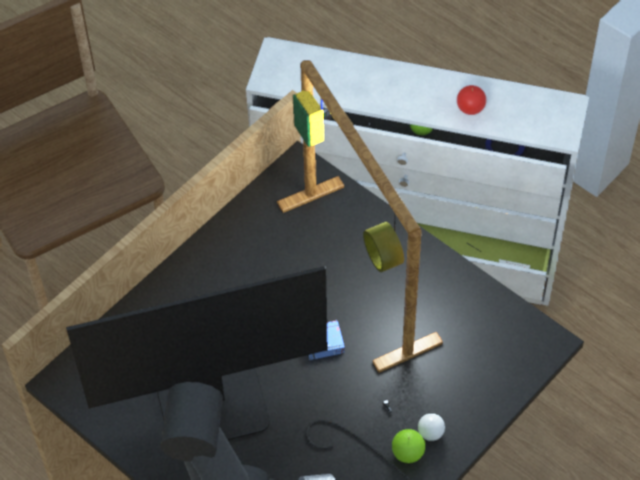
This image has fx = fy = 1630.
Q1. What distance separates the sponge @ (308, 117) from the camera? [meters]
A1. 3.44

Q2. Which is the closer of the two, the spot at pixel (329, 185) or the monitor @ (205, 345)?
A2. monitor @ (205, 345)

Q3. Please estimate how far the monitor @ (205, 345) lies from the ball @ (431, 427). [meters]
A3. 0.52

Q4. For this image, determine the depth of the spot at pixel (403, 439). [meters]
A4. 3.39

